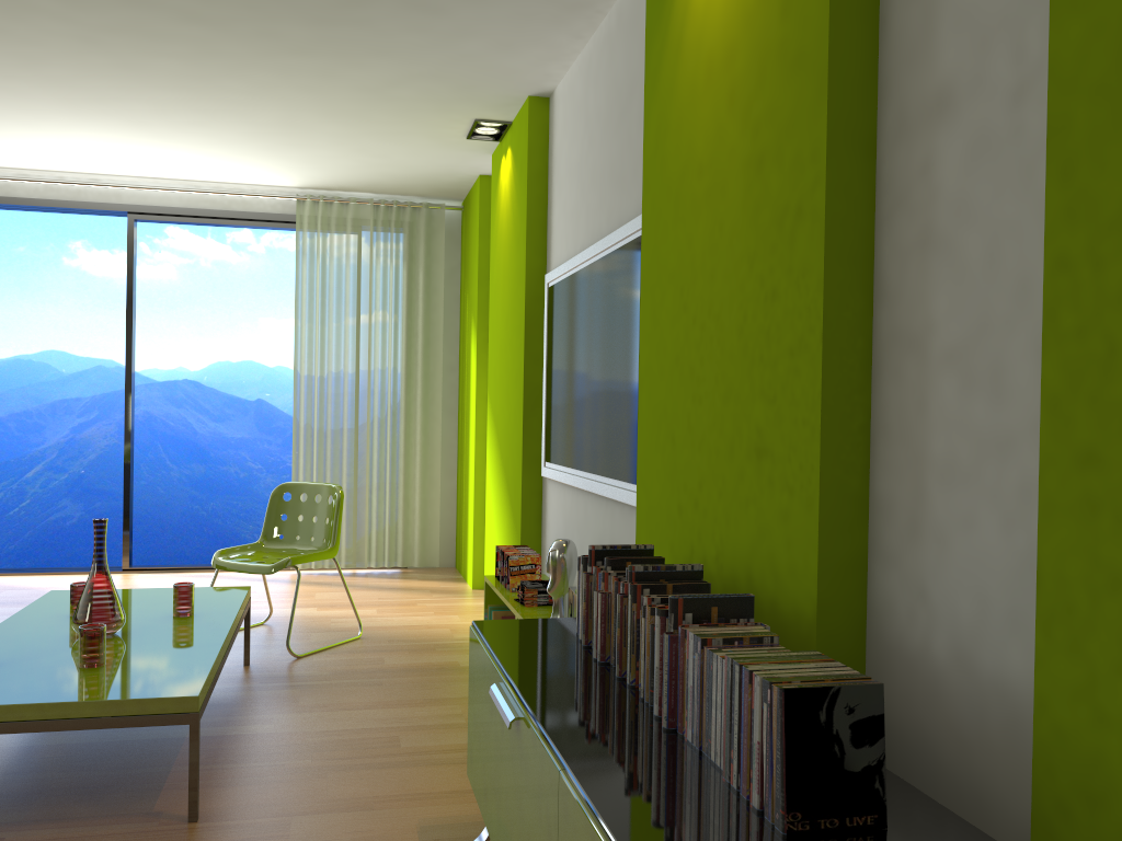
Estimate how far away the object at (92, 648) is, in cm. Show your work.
Opposite edges: (92, 623), (92, 668)
Real size ≈ 13.5 cm
Size in the image = 668 - 623 = 45 px
Focal length ≈ 970 px
Distance from the camera = focal length * real size / size in the image = 970 * 13.5 / 45 = 291.0 cm
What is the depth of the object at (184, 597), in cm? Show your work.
Opposite edges: (183, 582), (183, 618)
Real size ≈ 13.7 cm
Size in the image = 618 - 582 = 36 px
Distance from the camera = focal length * real size / size in the image = 970 * 13.7 / 36 = 369.1 cm
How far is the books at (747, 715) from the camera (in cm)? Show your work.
Opposite edges: (823, 654), (731, 783)
Real size ≈ 23.8 cm
Size in the image = sqrt((823 - 731)^2 + (783 - 654)^2) = 158 px
Distance from the camera = focal length * real size / size in the image = 970 * 23.8 / 158 = 146.1 cm
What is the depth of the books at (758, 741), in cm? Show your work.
Opposite edges: (831, 658), (743, 795)
Real size ≈ 24.0 cm
Size in the image = sqrt((831 - 743)^2 + (795 - 658)^2) = 163 px
Distance from the camera = focal length * real size / size in the image = 970 * 24.0 / 163 = 142.8 cm
